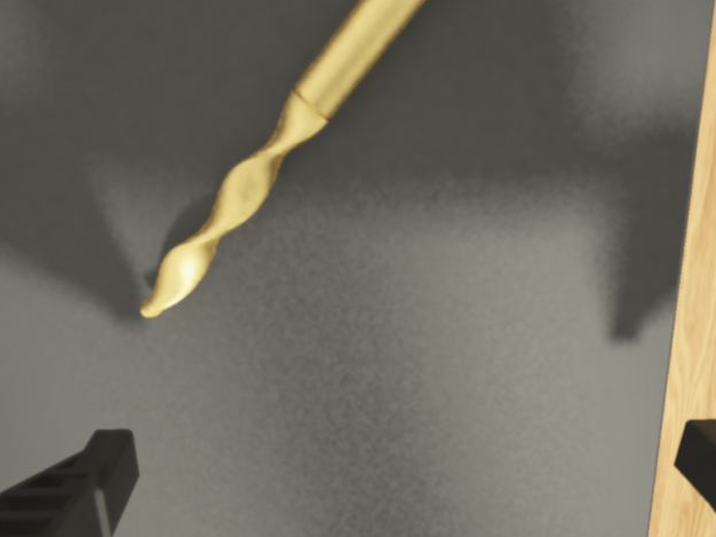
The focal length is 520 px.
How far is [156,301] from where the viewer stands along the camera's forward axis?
4.33 inches

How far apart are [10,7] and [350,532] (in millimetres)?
147

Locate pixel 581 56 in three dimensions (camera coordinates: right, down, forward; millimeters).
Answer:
(43, -41, 102)

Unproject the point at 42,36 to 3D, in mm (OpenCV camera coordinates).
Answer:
(-60, -44, 98)

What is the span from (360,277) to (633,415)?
0.08 m

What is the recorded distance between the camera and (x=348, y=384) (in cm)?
12.8

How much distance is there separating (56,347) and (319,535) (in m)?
0.09

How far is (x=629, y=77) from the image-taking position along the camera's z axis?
0.10 meters

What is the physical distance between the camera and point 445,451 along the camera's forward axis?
136mm

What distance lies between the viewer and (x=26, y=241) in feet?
0.37

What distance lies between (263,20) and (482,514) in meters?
0.13

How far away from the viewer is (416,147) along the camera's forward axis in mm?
107

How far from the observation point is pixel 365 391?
129mm

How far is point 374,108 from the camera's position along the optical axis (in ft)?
0.34

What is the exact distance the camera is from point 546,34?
0.10 meters

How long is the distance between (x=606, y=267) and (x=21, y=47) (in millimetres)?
128

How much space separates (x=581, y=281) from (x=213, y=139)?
86 millimetres

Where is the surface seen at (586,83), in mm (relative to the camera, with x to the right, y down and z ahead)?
(44, -36, 104)
